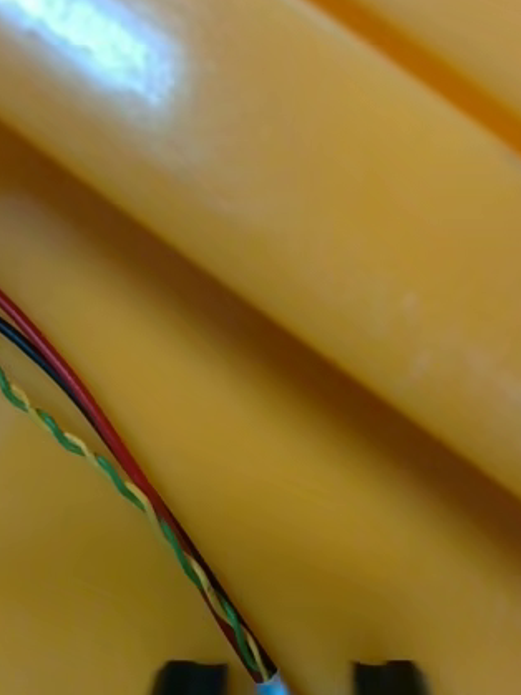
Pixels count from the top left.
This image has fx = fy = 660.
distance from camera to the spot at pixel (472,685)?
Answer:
9.9 cm
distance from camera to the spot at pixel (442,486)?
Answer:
9.8 cm
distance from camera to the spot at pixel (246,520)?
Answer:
10.2 cm
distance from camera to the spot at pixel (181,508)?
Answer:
10.3 cm
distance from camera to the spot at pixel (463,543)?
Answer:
9.8 cm
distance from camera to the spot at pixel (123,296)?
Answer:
10.2 cm
